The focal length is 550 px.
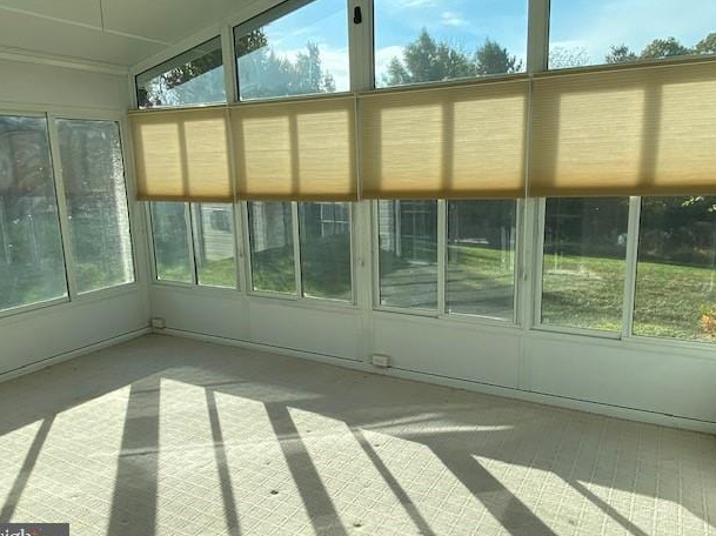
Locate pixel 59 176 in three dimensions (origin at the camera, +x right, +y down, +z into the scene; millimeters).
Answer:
(-2613, -797, 4767)

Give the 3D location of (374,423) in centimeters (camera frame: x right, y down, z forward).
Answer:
(11, 103, 360)

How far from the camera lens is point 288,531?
8.37ft

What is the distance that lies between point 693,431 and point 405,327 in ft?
6.60

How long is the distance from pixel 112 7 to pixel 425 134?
8.00ft

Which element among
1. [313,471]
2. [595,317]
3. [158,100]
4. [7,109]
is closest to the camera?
[313,471]

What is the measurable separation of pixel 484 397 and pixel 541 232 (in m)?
1.26

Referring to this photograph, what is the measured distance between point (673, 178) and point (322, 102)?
2450 millimetres

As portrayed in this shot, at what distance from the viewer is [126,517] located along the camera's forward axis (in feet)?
8.73

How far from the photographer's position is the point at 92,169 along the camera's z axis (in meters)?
5.09

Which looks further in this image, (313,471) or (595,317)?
(595,317)

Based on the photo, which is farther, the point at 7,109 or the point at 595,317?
the point at 7,109

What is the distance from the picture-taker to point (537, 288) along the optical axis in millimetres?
3792

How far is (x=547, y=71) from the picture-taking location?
348 cm

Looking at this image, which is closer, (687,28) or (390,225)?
(687,28)

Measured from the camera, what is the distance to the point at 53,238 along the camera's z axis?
15.7 ft

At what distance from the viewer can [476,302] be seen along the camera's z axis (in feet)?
13.3

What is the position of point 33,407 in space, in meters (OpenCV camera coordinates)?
(-2.35, 1.01, 3.93)

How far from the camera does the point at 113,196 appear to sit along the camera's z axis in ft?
17.4

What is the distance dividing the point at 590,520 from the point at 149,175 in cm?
460

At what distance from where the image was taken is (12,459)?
321cm

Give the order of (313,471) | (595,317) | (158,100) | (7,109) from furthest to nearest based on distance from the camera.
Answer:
(158,100), (7,109), (595,317), (313,471)

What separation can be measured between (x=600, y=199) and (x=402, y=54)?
172 centimetres
